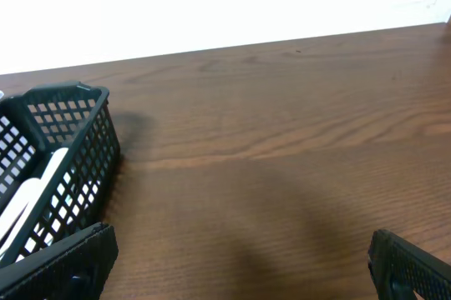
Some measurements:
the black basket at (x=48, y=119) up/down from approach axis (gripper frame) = down by 3.4 cm
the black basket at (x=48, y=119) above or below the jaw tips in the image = above
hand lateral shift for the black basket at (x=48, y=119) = left by 24.0 cm
